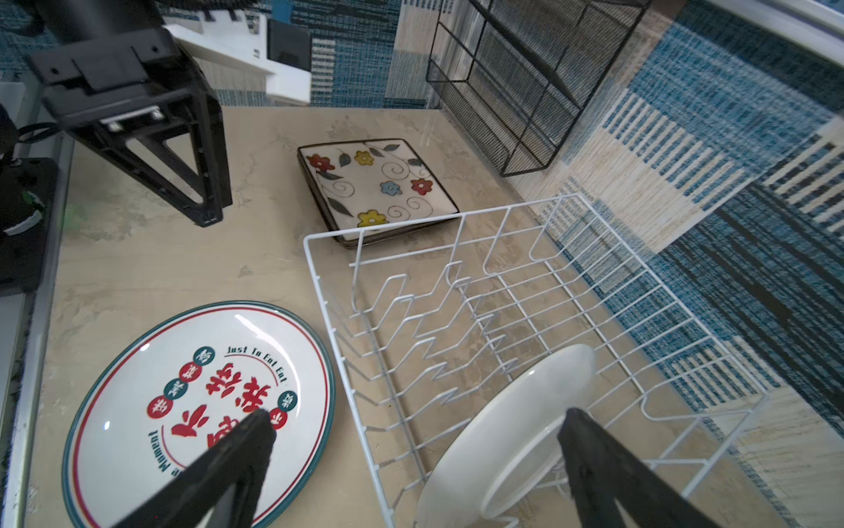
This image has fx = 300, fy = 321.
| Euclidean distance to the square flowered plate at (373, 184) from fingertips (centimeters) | 44.6 |
